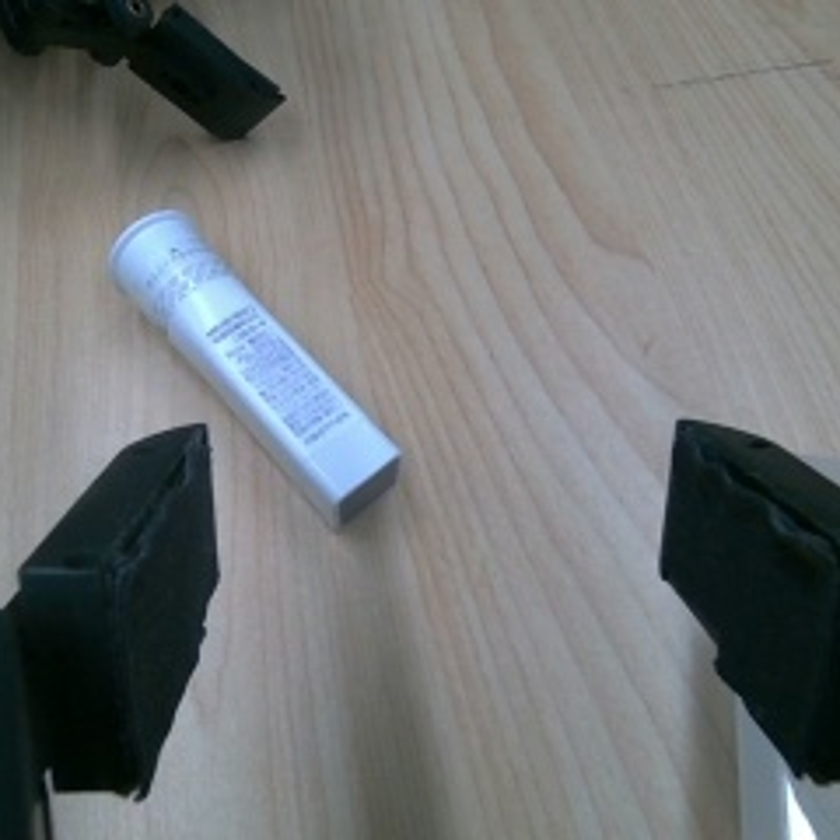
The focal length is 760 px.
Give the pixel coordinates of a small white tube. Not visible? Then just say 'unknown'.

<253, 365>

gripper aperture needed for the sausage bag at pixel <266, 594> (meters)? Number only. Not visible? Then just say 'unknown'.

unknown

